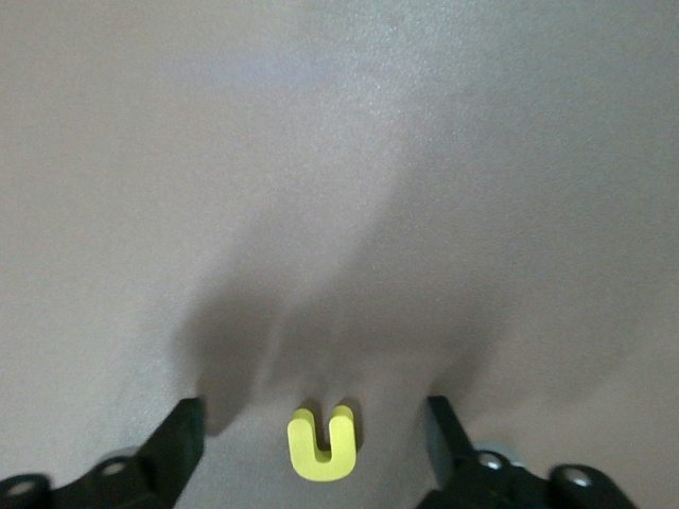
From what the wrist cam shows, up or down to be dead-on the small yellow U-shaped letter?
down
What's the camera's distance to the small yellow U-shaped letter, in centimetres? No need to be exact. Digits only.
14
